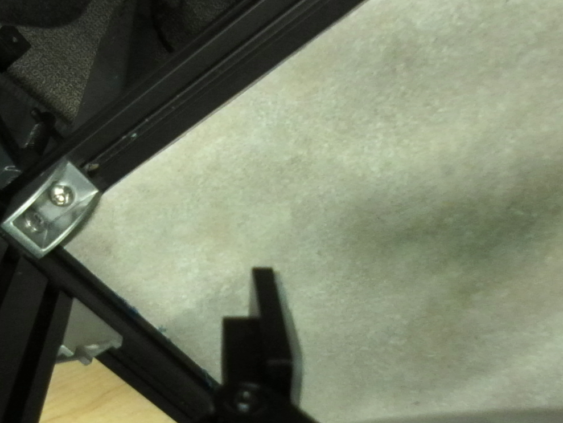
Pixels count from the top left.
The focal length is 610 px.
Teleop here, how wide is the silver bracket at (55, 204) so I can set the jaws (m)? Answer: Around 0.023 m.
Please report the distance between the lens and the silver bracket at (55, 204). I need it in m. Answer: Around 0.226 m.
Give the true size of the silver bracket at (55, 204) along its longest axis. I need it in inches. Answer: Around 1.3 in.
